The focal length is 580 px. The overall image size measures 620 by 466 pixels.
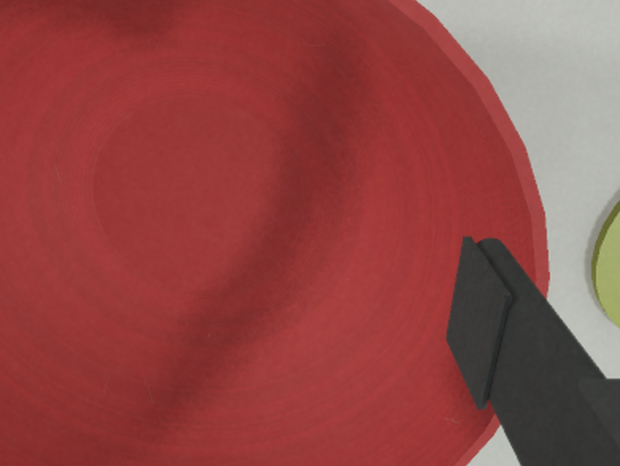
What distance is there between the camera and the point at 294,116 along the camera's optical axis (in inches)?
7.65

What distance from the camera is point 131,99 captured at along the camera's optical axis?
192mm

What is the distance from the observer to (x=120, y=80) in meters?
0.187

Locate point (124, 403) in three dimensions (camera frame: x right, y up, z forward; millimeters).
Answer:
(-71, -65, 217)

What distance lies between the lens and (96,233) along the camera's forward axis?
0.215 meters

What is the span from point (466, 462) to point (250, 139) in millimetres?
121

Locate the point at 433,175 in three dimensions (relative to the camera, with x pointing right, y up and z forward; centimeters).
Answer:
(3.5, 1.7, 17.2)

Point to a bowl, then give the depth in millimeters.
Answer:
(155, 205), 212 millimeters

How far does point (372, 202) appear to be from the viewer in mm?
199

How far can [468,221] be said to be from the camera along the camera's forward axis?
166 millimetres

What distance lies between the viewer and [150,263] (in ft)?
0.731

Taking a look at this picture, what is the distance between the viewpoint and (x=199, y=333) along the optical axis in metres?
0.231
